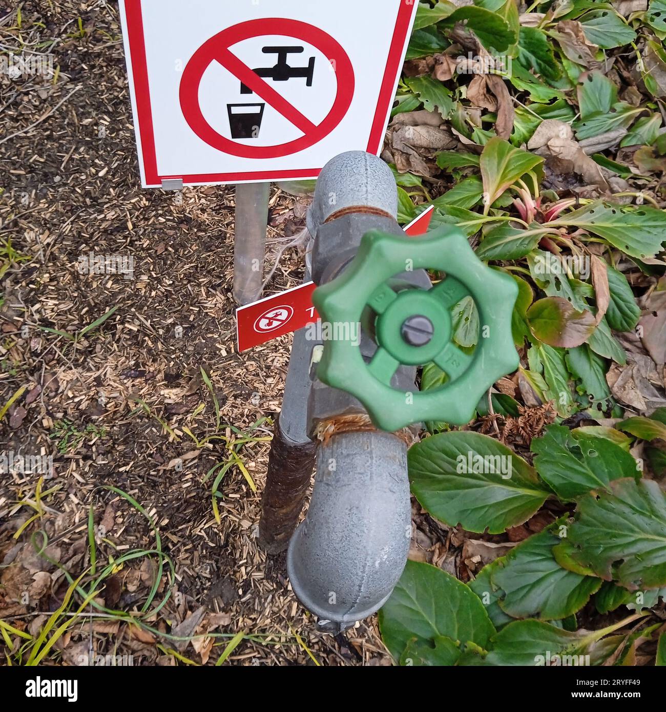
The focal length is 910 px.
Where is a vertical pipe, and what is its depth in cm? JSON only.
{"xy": [285, 489], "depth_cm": 58.2}
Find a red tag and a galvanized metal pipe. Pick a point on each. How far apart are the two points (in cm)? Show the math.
Red tag: pixel (293, 305), depth ≈ 44.8 cm
Galvanized metal pipe: pixel (352, 529), depth ≈ 37.5 cm
Gap in the image plane ≈ 10.1 cm
Depth gap = 44.8 − 37.5 = 7.3 cm
Distance = √(gap in the image plane² + depth gap²) = √(10.1² + 7.3²) = 12.5 cm
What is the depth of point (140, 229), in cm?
78.0
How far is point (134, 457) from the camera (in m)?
0.687
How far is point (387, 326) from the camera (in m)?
0.350
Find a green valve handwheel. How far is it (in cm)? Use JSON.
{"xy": [417, 328], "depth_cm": 34.7}
